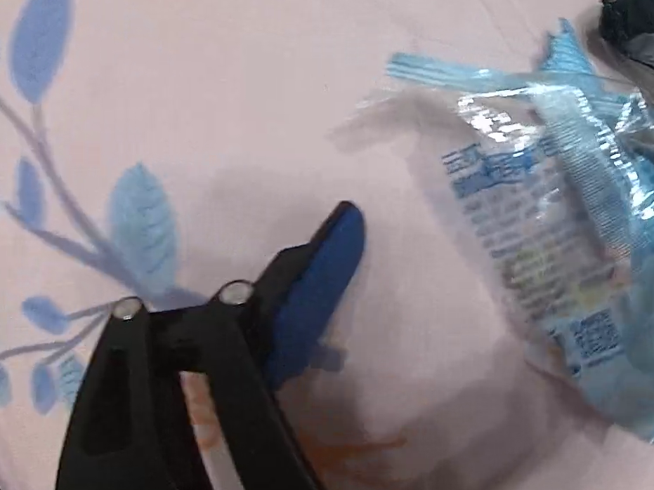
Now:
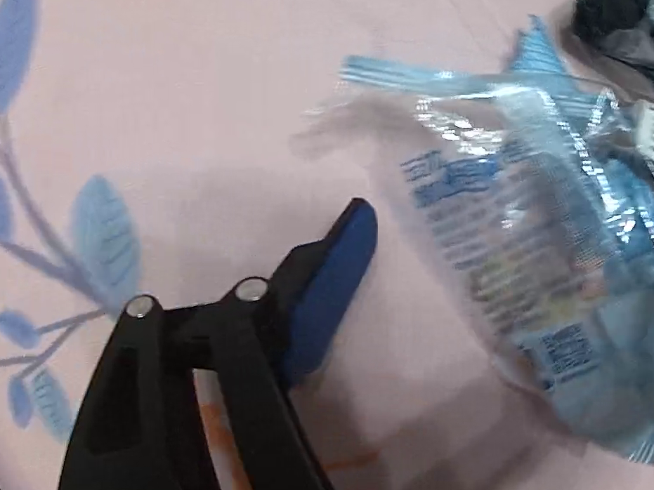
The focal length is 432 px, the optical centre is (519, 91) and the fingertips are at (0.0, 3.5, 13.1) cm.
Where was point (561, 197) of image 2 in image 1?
[592, 190]
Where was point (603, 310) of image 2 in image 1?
[631, 297]
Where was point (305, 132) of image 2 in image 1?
[345, 126]
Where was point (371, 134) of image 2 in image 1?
[413, 128]
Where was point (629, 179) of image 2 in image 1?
out of view
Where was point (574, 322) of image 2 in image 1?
[603, 308]
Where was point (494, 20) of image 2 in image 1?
[523, 22]
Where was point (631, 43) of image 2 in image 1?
out of view
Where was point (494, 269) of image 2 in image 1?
[527, 258]
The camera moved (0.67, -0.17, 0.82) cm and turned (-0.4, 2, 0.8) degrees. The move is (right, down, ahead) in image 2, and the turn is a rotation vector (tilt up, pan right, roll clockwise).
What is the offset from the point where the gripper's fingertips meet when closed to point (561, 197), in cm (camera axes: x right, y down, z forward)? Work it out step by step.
In image 1: (592, 190)
Lens distortion: small
Corrected for the turn = (592, 190) rotated by (0.4, -2, -0.8) degrees = (578, 185)
Shift in x = 578 − 561 = 17 px
Pixels from centre = 578 − 519 = 59 px
Depth = (focal length × move right − pixels from centre × move ahead) ÷ shift = (432 × 0.67 − 59 × 0.82) ÷ 17 = (289.44 − 48.38) ÷ 17 = 241.06 ÷ 17 = 14.2 cm
Right of the camera = (x − centre x) × depth ÷ focal length = (561 − 519) × 14.2 ÷ 432 = 1.4 cm
Down from the camera = (y − centre y) × depth ÷ focal length = (197 − 91) × 14.2 ÷ 432 = 3.5 cm
From the fingertips = (right, down, depth) − fingertips = (1.4, 3.5, 14.2) − (0.0, 3.5, 13.1) = (1.4, 0.0, 1.1) cm
Between the fingers? maybe
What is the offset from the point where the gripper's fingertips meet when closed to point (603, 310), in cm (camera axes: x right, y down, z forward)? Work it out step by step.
In image 1: (631, 297)
Lens distortion: noticeable, but triangulation still works here
Corrected for the turn = (631, 297) rotated by (0.4, -2, -0.8) degrees = (618, 290)
Shift in y = 290 − 310 = -20 px
Pixels from centre = 290 − 91 = 199 px
Depth = (focal length × move down − pixels from centre × move ahead) ÷ shift = (432 × (-0.17) − 199 × 0.82) ÷ (-20) = (-73.44 − 163.18) ÷ (-20) = -236.62 ÷ (-20) = 11.8 cm
Right of the camera ≈ 2.6 cm
Down from the camera ≈ 6.7 cm
From the fingertips = (right, down, depth) − fingertips = (2.6, 6.7, 11.8) − (0.0, 3.5, 13.1) = (2.6, 3.2, -1.3) cm
Between the fingers? no
